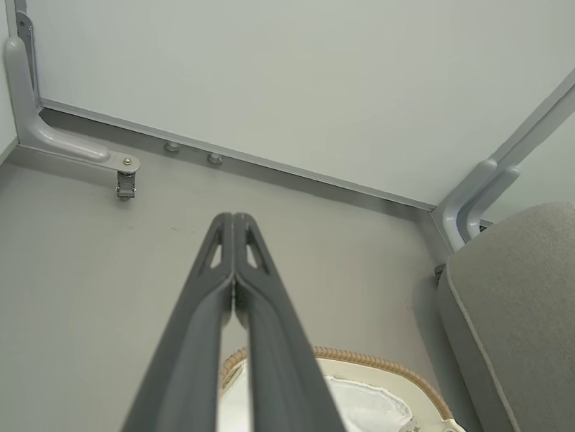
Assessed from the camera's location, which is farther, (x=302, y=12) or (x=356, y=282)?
(x=356, y=282)

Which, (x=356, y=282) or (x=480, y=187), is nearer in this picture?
(x=356, y=282)

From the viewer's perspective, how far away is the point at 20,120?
0.45 m

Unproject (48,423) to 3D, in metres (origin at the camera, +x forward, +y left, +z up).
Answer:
(0.348, 0.265, -0.235)

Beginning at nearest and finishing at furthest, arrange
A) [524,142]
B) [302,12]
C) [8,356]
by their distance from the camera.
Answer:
[8,356] → [302,12] → [524,142]

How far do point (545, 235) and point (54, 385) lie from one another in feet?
2.22

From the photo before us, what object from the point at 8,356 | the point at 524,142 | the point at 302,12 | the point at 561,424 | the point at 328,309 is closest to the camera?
the point at 8,356

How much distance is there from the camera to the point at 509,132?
755mm

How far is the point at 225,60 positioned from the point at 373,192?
44.6 centimetres

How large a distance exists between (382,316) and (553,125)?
50.6 centimetres

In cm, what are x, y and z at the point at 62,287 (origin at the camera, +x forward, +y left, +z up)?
(44.8, 31.6, -10.3)

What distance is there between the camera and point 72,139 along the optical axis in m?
0.52

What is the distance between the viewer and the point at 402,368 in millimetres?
436

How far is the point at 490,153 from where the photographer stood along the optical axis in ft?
2.59

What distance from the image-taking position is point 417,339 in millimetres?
676

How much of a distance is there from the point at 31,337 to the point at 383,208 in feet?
2.56

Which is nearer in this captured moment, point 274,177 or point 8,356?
point 8,356

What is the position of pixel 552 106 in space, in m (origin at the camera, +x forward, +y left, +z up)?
(0.726, -0.496, 0.208)

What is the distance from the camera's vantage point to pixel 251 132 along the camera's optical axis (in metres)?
0.68

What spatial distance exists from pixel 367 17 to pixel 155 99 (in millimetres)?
376

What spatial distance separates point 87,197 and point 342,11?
1.693ft

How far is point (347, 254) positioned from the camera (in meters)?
0.75

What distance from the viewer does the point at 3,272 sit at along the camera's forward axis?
42.1 centimetres
